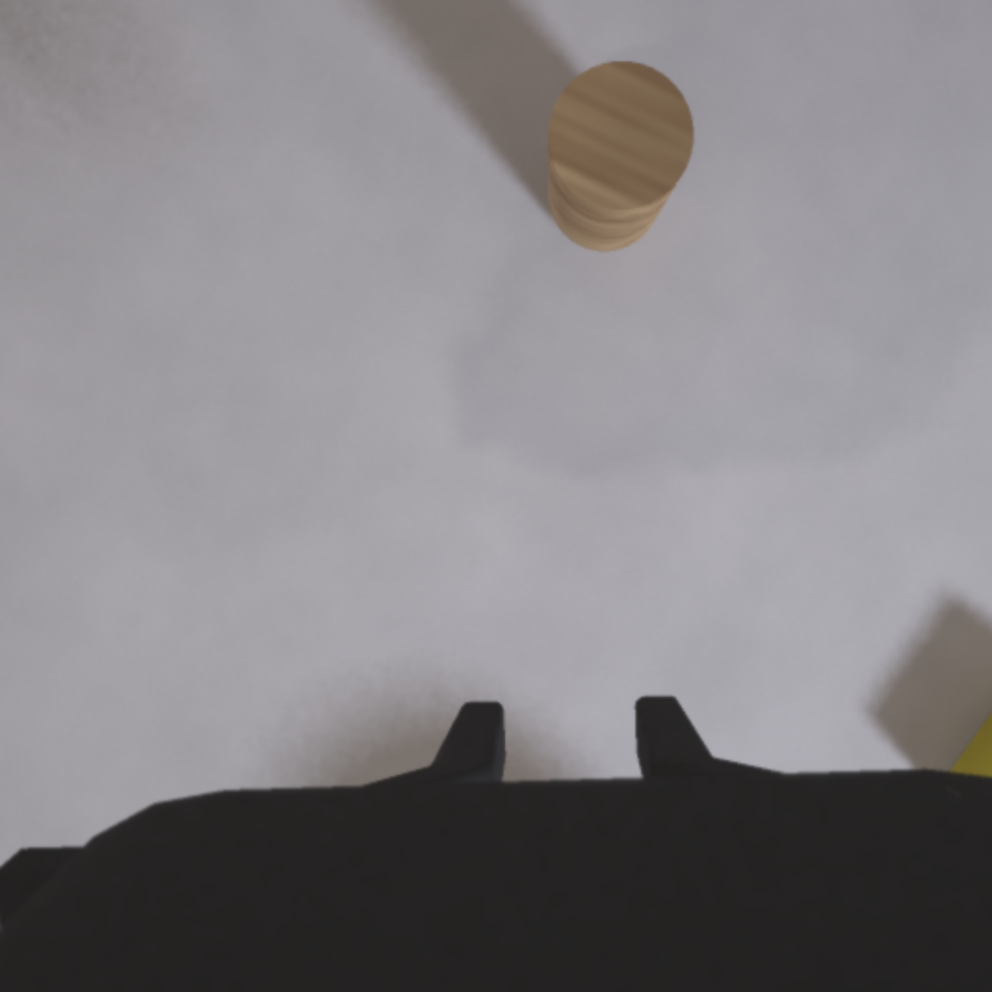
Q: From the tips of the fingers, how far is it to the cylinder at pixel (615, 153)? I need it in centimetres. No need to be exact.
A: 13 cm.
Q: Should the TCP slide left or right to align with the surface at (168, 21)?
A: Left.
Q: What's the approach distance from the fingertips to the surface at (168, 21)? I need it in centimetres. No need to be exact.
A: 14 cm.
